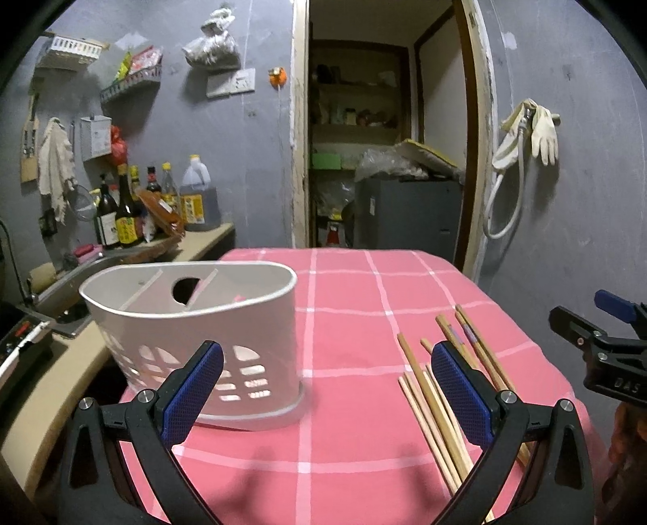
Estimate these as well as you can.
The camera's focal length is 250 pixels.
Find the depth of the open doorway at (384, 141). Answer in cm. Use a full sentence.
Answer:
The open doorway at (384, 141) is at a depth of 188.4 centimeters.
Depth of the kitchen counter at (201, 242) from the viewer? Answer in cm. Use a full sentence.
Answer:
The distance between the lens and the kitchen counter at (201, 242) is 63.1 centimeters.
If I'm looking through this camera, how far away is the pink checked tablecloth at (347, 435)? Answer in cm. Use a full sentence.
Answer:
From the lens, the pink checked tablecloth at (347, 435) is about 17.4 centimeters away.
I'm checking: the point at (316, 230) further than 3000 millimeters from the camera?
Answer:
No.
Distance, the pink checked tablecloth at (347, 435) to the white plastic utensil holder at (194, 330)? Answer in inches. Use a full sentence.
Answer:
The distance separating the pink checked tablecloth at (347, 435) and the white plastic utensil holder at (194, 330) is roughly 5.8 inches.
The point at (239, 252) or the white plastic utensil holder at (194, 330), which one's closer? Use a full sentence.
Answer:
The nearer to the camera, of the white plastic utensil holder at (194, 330) and the point at (239, 252), is the white plastic utensil holder at (194, 330).
